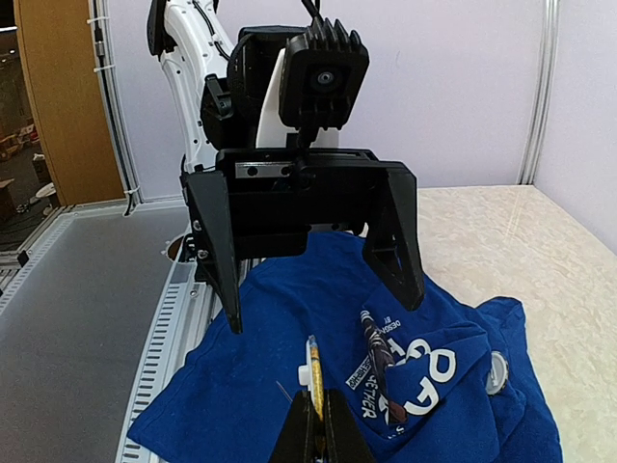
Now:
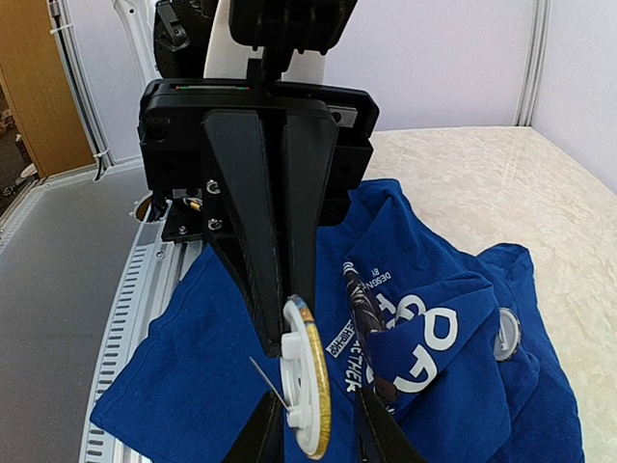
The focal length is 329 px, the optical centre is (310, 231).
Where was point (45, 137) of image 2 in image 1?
[69, 164]
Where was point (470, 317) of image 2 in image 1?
[466, 357]
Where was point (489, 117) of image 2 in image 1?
[494, 176]
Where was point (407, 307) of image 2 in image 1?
[415, 348]
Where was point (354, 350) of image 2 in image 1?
[368, 385]
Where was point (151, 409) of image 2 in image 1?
[187, 428]
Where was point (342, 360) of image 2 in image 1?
[359, 391]
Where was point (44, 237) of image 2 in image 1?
[75, 264]
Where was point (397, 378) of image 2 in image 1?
[407, 403]
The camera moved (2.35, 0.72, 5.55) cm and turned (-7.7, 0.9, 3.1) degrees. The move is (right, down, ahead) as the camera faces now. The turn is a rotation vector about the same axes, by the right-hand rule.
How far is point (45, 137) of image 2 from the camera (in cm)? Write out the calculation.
In image 1: (69, 164)
Lens distortion: too large to triangulate
Depth by eye ~ 100.1 cm
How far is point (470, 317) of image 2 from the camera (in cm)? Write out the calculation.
In image 1: (466, 357)
Lens distortion: too large to triangulate
Depth by eye ~ 19.3 cm
